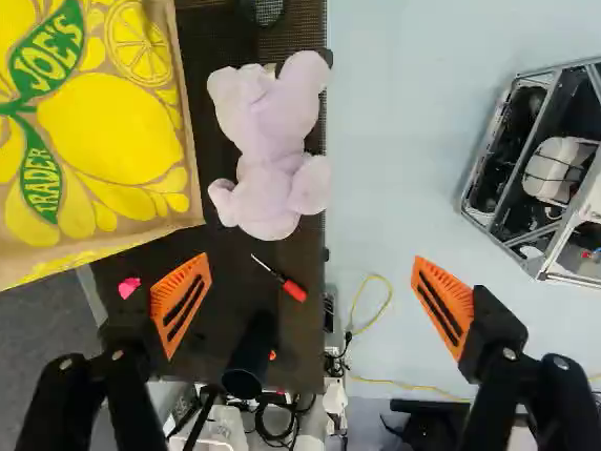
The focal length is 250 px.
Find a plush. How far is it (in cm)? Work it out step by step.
Position in the image: (269, 150)
Opposite edges: (268, 68), (268, 240)
Apparent span = 240 - 68 = 172 px
Physical span ≈ 24.1 cm
Distance = focal length * physical span / apparent span = 250 * 24.1 / 172 = 35.0 cm
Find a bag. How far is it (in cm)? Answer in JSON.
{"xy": [101, 146], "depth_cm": 39.5}
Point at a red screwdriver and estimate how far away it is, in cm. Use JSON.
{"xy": [293, 290], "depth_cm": 60.0}
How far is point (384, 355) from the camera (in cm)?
151.0
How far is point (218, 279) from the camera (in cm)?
63.7
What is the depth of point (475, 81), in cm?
97.5
